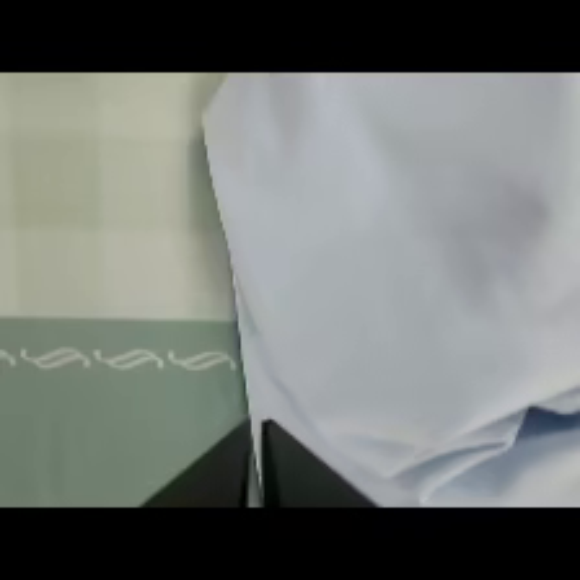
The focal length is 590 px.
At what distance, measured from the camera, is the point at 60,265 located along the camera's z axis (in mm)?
284

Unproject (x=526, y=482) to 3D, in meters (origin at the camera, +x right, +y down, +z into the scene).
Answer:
(0.124, 0.073, 0.269)

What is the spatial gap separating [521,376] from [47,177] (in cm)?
22.8

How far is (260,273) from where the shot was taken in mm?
263

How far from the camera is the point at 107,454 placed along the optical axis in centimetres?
29.6

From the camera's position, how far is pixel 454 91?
25.2cm

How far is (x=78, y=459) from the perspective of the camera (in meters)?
0.29

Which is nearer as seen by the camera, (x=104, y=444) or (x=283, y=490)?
(x=283, y=490)

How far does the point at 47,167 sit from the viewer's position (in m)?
0.28

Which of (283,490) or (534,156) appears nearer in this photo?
(283,490)

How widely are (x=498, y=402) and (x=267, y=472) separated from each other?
0.12 m

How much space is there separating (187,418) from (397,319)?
11.4 cm

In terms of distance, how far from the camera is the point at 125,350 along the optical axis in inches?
11.35

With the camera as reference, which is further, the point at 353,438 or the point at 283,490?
the point at 353,438

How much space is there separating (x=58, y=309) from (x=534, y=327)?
0.705ft

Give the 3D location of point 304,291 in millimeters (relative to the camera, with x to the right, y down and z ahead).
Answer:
(23, -14, 259)

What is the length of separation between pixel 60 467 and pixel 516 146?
0.844ft

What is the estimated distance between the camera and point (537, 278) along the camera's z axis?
9.75 inches

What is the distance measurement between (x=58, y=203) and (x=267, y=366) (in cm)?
12.4

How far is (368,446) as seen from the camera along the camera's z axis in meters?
0.26

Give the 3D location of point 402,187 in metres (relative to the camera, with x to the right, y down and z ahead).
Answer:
(0.064, -0.058, 0.254)
